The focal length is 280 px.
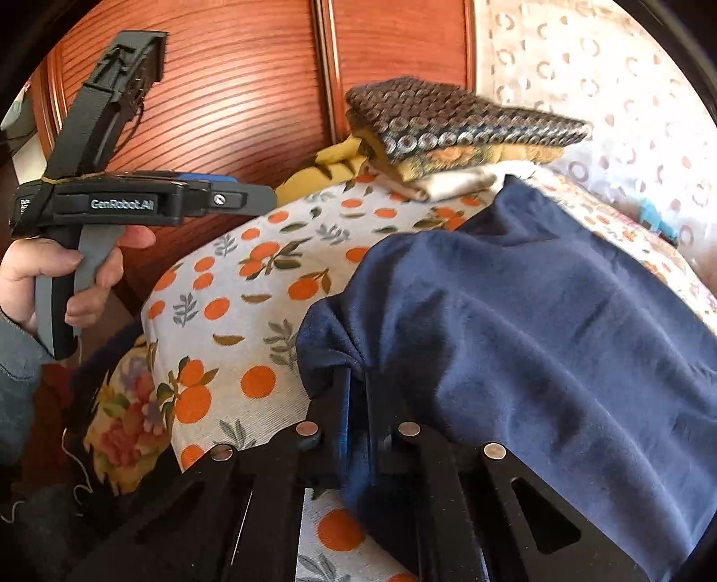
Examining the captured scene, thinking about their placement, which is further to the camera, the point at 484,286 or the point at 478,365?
the point at 484,286

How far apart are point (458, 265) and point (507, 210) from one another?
11.9 centimetres

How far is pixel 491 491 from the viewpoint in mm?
57

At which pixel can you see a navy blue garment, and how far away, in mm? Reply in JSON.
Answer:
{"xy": [538, 314], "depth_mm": 143}

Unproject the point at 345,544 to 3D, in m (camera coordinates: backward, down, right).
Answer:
(-0.093, 0.103, -0.005)

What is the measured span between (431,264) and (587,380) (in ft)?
0.40

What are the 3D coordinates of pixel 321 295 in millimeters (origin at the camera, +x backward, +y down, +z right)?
(-191, -10, -24)

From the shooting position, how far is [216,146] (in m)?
0.50

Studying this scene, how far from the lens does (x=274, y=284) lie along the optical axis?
0.20 metres

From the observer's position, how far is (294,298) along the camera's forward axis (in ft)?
0.63

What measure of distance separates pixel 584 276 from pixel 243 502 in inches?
8.51

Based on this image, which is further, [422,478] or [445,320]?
[445,320]

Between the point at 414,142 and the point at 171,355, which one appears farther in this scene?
the point at 414,142

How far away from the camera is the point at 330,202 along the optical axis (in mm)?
282

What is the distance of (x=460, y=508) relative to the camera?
0.05m

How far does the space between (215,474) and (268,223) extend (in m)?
0.25

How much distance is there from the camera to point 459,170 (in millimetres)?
271

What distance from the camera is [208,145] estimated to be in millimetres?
487
